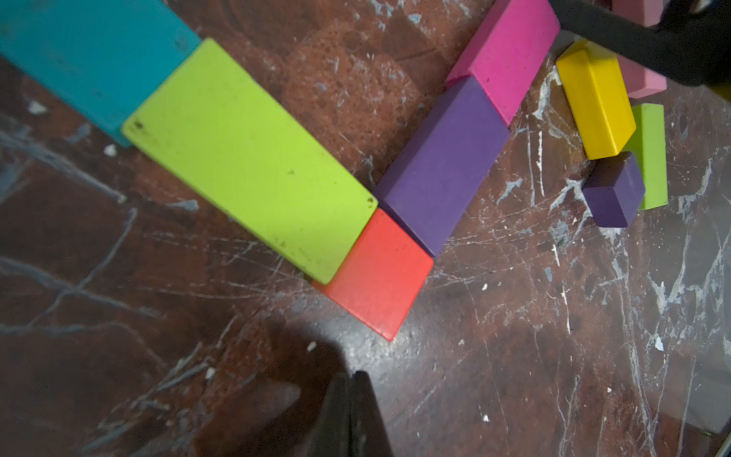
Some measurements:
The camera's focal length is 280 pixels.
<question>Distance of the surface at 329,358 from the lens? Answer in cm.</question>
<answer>9.6 cm</answer>
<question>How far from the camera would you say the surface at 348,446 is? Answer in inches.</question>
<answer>2.7 in</answer>
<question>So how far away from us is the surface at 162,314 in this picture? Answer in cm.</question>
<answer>7.3 cm</answer>
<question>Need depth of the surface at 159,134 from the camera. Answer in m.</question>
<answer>0.060 m</answer>
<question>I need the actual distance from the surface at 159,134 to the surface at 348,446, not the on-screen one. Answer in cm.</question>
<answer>8.3 cm</answer>
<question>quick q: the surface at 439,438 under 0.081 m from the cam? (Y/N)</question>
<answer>N</answer>
